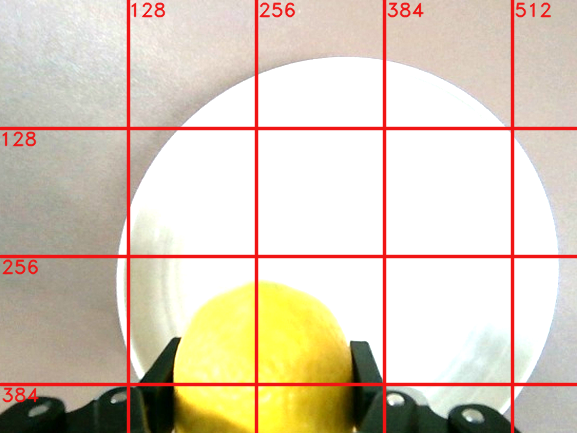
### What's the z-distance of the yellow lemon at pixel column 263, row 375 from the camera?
About 0.115 m

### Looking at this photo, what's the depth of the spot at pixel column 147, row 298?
About 0.184 m

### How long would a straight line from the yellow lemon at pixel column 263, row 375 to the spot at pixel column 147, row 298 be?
About 0.089 m

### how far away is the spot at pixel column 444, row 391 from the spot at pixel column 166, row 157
About 0.173 m

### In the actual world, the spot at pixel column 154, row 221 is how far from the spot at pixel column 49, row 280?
About 0.065 m

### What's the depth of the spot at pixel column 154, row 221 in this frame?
About 0.180 m

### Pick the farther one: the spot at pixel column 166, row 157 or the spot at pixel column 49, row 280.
The spot at pixel column 49, row 280

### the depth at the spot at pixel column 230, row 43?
About 0.190 m

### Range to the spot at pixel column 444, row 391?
About 0.202 m

